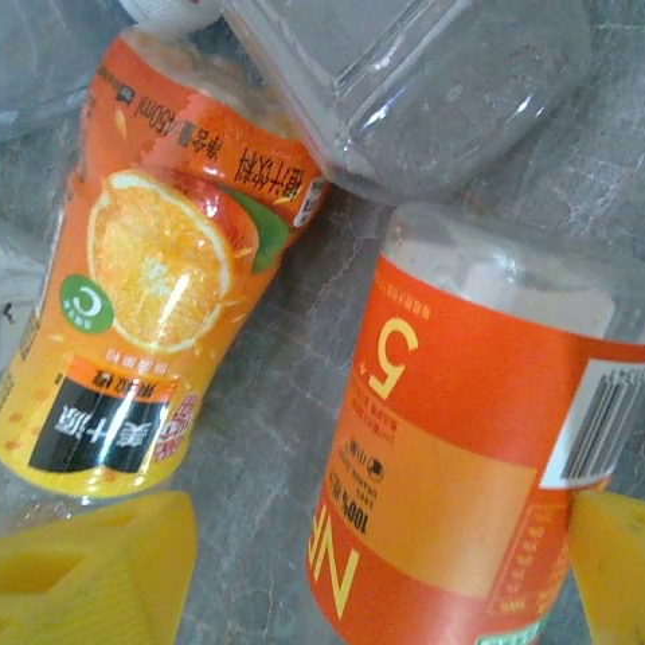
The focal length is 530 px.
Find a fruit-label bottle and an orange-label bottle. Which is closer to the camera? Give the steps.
Fruit-label bottle: pixel (133, 309), depth ≈ 13.1 cm
Orange-label bottle: pixel (462, 456), depth ≈ 8.7 cm
Compare the depths: 8.7 < 13.1
Answer: orange-label bottle
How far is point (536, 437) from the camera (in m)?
0.085
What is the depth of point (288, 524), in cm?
18.4
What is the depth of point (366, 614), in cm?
10.1
